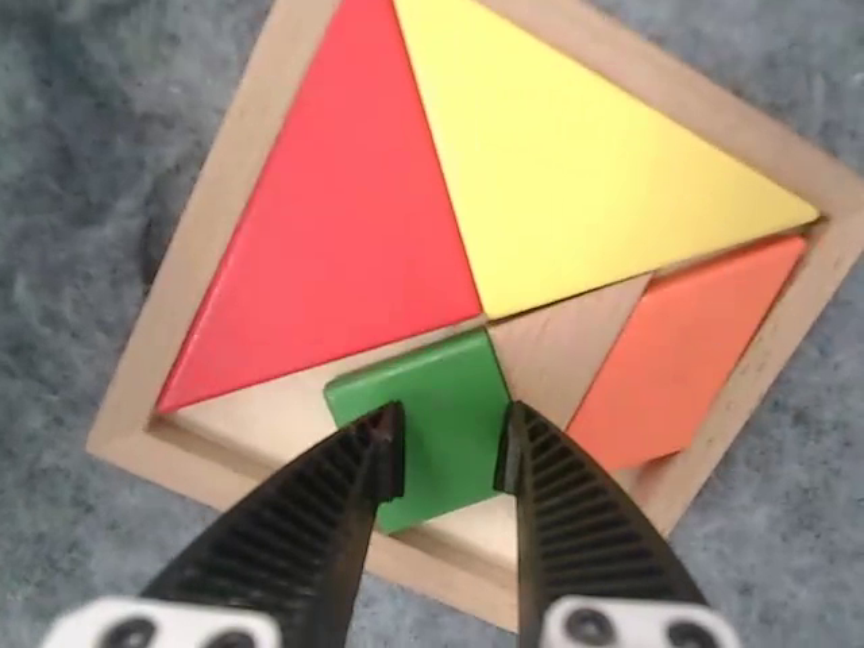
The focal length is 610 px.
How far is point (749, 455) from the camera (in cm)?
14.2
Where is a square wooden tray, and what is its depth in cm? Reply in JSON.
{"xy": [166, 451], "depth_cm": 12.9}
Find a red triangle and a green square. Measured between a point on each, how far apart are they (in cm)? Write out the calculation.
Red triangle: at (343, 263), depth ≈ 12.0 cm
Green square: at (448, 384), depth ≈ 12.5 cm
Offset in the image plane ≈ 3.2 cm
Depth offset = 12.5 - 12.0 = 0.5 cm
Total distance = √(offset in the image plane² + depth offset²) = √(3.2² + 0.5²) = 3.2 cm
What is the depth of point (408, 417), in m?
0.127
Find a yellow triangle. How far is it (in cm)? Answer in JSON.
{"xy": [583, 189], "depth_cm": 11.9}
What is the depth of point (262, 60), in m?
0.111
